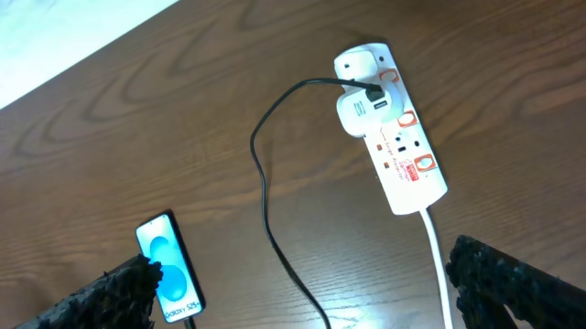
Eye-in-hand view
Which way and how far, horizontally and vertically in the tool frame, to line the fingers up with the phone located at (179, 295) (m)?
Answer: left by 0.169 m, down by 0.299 m
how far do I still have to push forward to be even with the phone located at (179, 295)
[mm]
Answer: 251 mm
